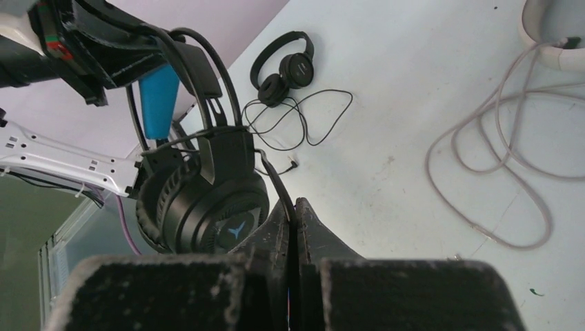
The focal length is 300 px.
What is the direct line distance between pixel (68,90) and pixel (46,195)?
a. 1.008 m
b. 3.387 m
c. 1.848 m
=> a
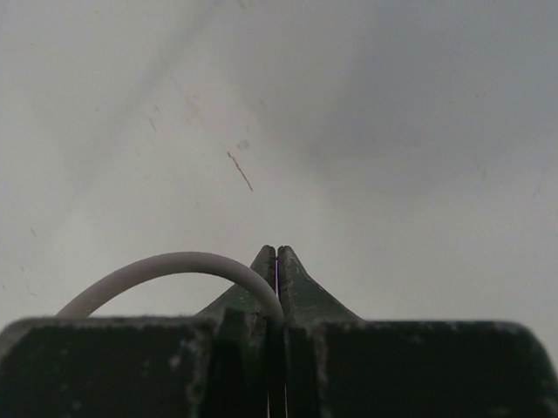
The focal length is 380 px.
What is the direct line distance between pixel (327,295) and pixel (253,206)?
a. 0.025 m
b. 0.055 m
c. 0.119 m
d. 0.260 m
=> c
